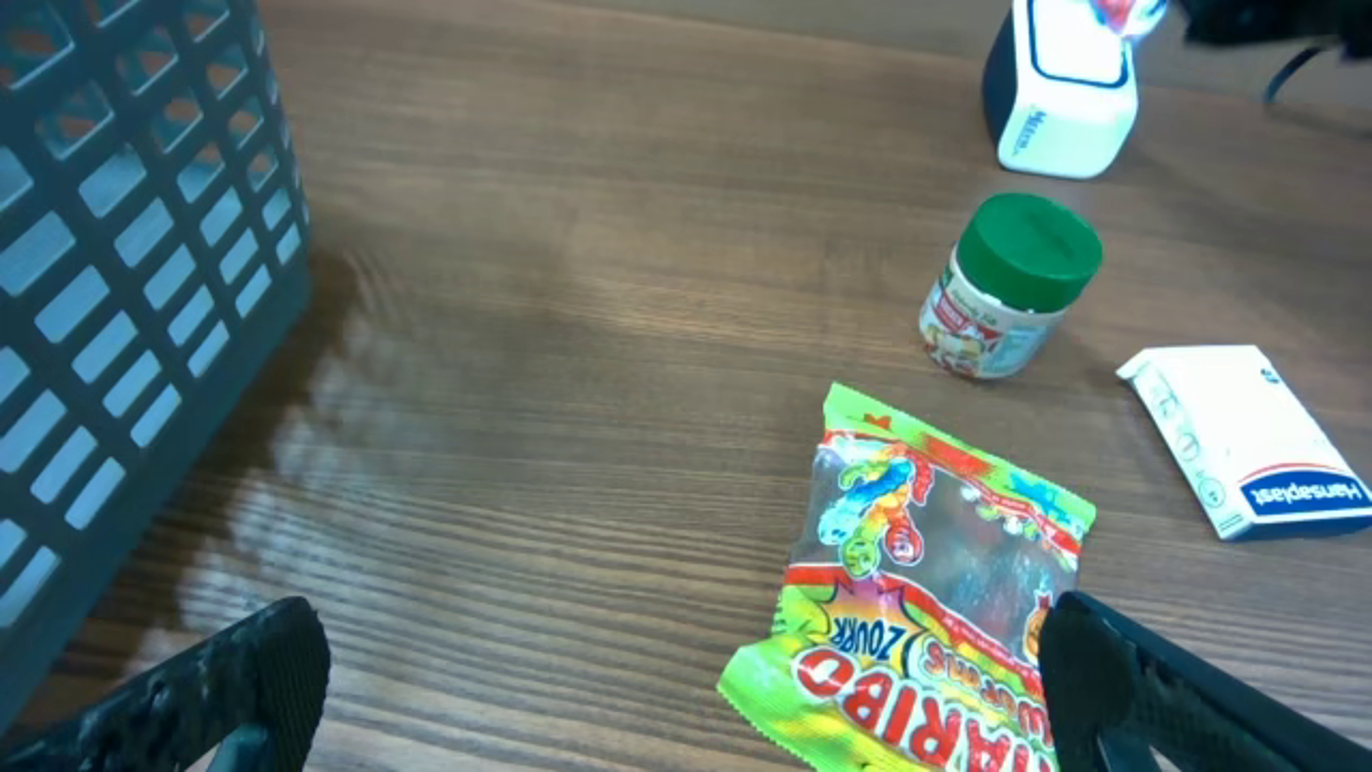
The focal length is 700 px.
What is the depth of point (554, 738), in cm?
27.1
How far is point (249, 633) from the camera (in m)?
0.08
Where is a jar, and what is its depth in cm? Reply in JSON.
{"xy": [1025, 258], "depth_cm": 34.1}
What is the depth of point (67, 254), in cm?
21.7
